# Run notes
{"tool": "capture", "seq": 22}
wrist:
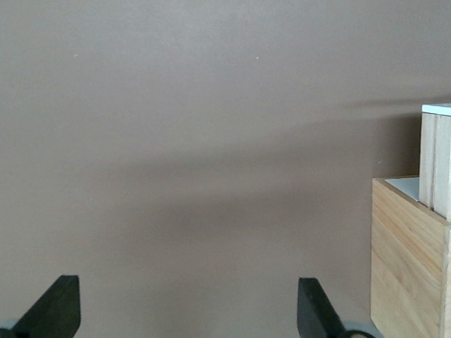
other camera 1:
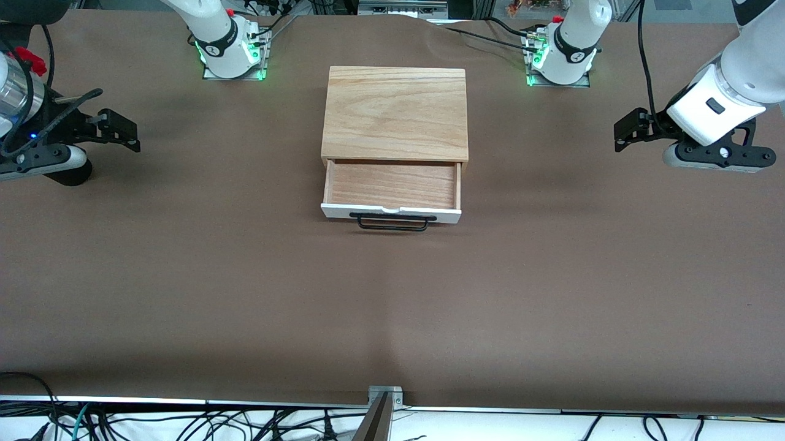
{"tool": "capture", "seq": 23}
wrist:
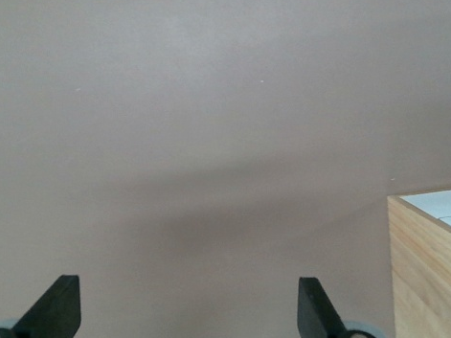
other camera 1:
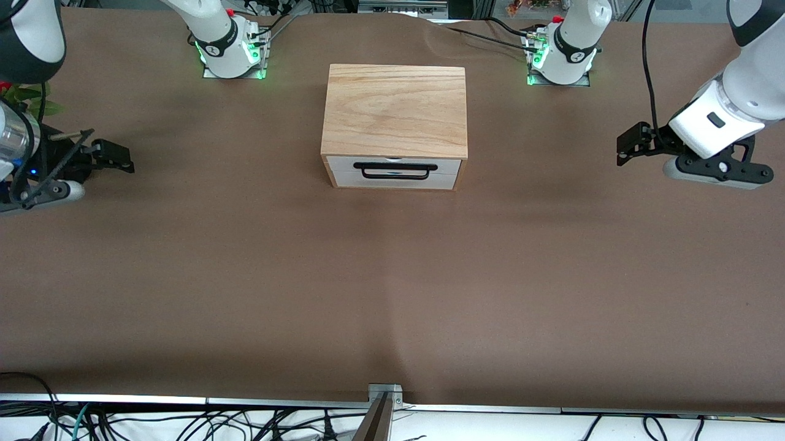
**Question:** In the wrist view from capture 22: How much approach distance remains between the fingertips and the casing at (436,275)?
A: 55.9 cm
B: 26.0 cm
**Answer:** B

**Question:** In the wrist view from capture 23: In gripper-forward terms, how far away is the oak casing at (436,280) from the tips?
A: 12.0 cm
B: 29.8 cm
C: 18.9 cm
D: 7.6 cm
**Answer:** B

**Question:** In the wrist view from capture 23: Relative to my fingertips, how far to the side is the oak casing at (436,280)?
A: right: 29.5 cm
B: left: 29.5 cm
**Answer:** A

